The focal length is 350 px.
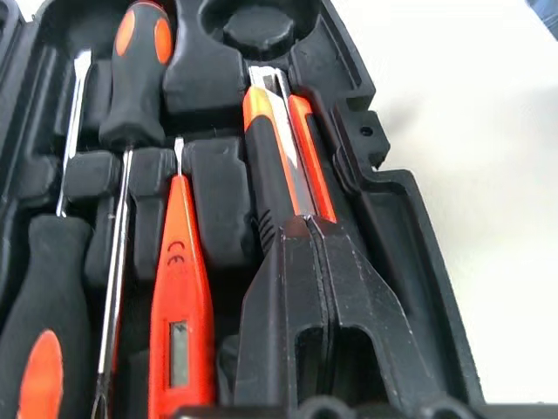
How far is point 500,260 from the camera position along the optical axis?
0.429 feet

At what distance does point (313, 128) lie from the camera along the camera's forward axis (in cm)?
13.7

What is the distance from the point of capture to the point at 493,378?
0.111 m

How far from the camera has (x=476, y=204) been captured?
143 mm

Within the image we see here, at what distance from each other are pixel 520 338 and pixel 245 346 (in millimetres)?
110

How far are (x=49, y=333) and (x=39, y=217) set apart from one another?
0.128ft

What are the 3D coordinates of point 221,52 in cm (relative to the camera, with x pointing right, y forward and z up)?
(-2.5, 15.2, 7.0)

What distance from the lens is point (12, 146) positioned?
12.6cm

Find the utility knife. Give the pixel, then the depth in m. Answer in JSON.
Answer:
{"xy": [283, 147], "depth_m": 0.125}

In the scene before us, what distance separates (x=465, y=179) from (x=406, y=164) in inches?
1.01

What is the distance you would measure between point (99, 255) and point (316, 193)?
74 mm

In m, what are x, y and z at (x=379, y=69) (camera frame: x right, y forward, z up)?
(0.054, 0.183, 0.076)

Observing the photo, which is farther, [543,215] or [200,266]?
[543,215]

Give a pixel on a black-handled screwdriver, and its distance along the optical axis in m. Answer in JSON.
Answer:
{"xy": [139, 71], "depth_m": 0.145}

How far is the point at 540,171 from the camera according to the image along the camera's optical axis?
15.1 centimetres

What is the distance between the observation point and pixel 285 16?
0.569 feet

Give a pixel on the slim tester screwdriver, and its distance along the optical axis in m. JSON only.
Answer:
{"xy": [178, 305], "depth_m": 0.099}

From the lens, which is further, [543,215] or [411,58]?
[411,58]

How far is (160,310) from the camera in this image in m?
0.099
